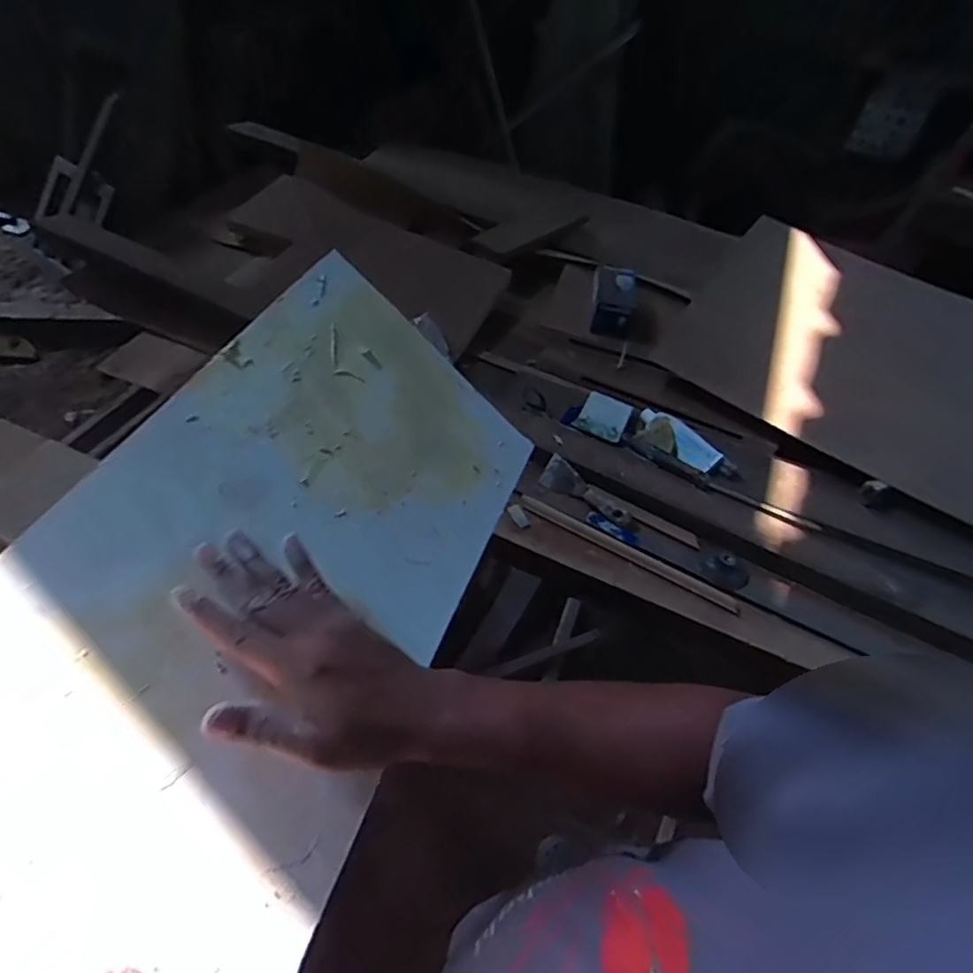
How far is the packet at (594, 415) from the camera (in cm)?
104.6
